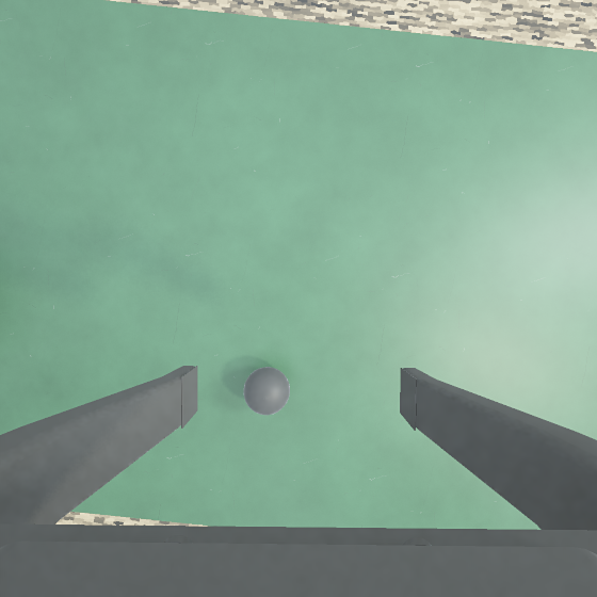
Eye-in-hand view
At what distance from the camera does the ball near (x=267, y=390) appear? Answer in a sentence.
The depth is 26.0 cm.
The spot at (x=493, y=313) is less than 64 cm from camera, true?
Yep.
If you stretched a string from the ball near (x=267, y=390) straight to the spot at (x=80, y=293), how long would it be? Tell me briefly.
Close to 21.1 cm.
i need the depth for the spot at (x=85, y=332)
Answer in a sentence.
I'd say 30.1 cm.
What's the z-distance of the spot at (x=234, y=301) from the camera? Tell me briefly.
Maybe 30.0 cm.
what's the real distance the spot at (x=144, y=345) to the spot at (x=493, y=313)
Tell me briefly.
Looks like 34.8 cm.
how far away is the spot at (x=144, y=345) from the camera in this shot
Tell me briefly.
30.1 cm or so.
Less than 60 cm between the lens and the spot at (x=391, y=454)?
Yep.
